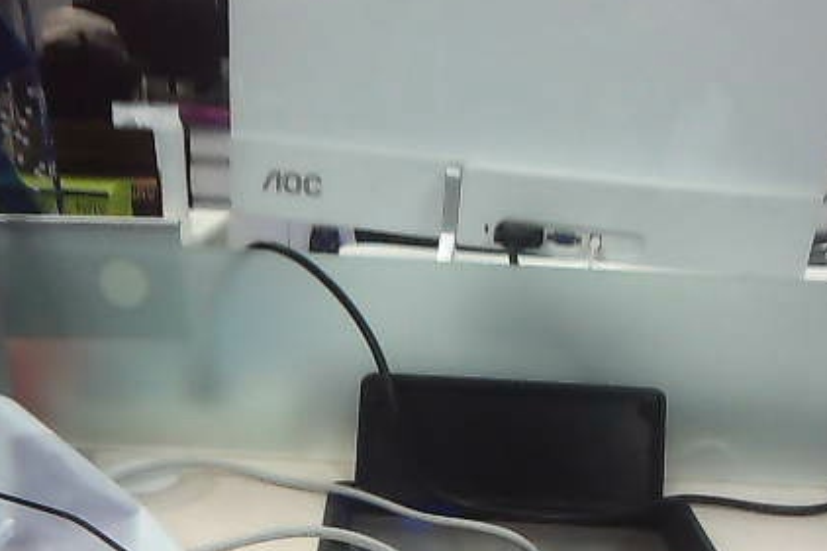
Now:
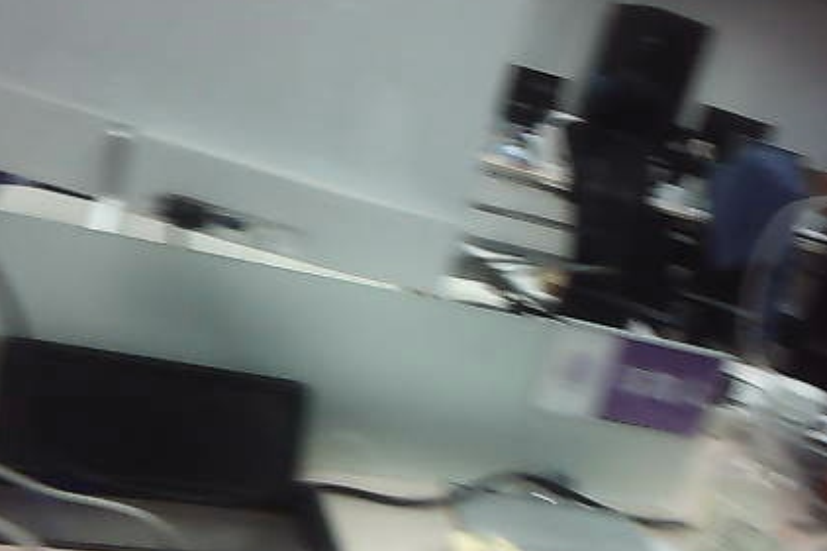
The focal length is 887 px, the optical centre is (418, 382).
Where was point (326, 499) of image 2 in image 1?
[700, 511]
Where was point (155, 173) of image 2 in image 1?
[490, 203]
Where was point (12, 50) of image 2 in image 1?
[348, 113]
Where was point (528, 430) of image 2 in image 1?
out of view
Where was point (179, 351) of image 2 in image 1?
[527, 371]
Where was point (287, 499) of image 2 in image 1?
[654, 513]
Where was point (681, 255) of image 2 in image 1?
out of view
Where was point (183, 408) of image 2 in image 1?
[538, 427]
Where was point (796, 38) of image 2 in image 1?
out of view
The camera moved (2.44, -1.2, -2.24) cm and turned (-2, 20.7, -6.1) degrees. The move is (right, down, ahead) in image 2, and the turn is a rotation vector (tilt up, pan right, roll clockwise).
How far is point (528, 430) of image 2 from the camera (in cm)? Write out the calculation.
Match in image 1: out of view, so can't triangulate
Depth ≈ 79.5 cm
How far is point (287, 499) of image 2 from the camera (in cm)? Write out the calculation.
Match in image 1: (654, 513)
Lens distortion: small
Without the rotation = (654, 513) rotated by (2, -20.7, 6.1) degrees = (315, 485)
Shift in x = 315 - 287 = 28 px
Pixels from centre = 315 - 418 = -103 px
Depth = (focal length × move right - pixels from centre × move ahead) / shift = (887 × 2.44 - (-103) × (-2.24)) / 28 = (2164.28 - 230.72) / 28 = 1933.56 / 28 = 69.1 cm
